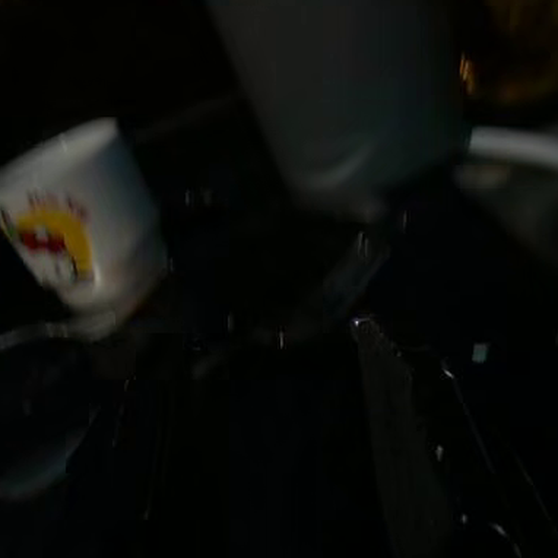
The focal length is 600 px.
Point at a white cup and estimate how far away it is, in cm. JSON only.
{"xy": [72, 203], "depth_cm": 30.2}
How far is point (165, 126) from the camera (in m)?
0.425
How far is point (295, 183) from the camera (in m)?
0.336
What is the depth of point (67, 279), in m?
0.323
